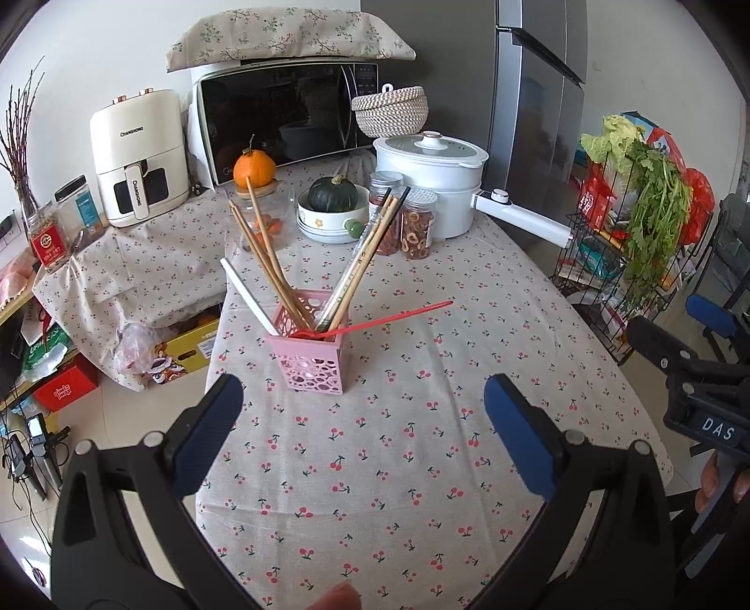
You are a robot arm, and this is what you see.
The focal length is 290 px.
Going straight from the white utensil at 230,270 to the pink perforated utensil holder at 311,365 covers 12.8cm.
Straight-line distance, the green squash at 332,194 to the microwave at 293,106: 25.3cm.
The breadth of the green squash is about 9.7cm.
